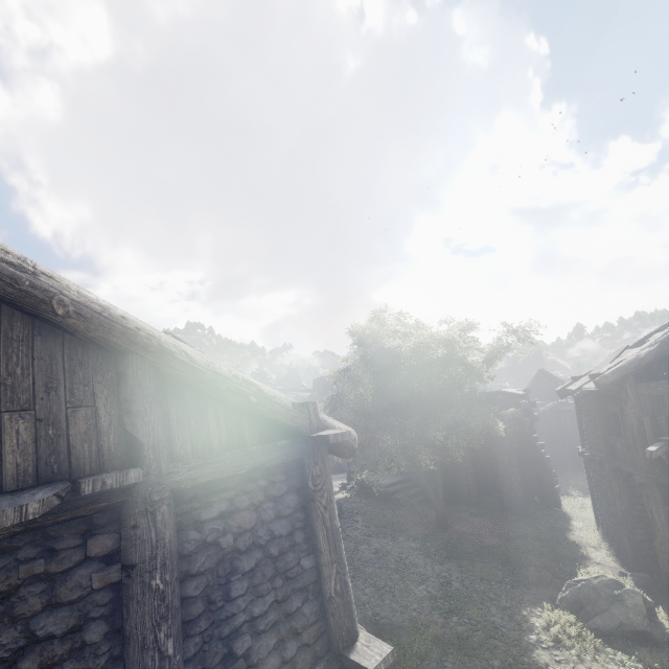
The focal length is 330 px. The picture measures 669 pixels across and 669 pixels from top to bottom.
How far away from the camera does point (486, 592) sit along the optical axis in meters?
11.2

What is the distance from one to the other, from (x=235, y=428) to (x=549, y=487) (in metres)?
22.5

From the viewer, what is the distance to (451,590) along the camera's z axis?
36.6ft

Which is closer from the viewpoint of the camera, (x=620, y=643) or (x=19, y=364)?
(x=19, y=364)

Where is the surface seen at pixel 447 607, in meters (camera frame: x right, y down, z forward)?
(3.53, 8.50, 10.41)

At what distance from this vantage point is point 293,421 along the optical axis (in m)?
5.04

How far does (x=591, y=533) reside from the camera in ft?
49.7

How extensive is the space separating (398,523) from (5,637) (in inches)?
697

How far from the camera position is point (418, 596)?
36.5 ft

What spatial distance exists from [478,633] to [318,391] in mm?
37375

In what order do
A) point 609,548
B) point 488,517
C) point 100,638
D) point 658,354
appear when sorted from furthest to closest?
point 488,517, point 609,548, point 658,354, point 100,638

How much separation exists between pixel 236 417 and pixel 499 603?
1148 cm

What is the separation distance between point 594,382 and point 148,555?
14.1 m

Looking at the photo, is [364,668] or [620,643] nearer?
[364,668]

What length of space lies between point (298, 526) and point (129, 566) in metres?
2.18

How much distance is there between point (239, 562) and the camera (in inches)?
162

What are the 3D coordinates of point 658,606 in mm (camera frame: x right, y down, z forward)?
(9302, 7829, 9617)

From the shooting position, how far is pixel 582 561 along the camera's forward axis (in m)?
12.9

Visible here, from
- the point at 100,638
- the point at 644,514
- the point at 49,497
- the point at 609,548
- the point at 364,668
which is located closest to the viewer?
the point at 49,497

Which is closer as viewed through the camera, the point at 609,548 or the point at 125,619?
the point at 125,619

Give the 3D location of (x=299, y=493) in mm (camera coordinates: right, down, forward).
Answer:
(-521, 2372, 4977)

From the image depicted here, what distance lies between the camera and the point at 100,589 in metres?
3.22

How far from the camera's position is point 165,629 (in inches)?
131
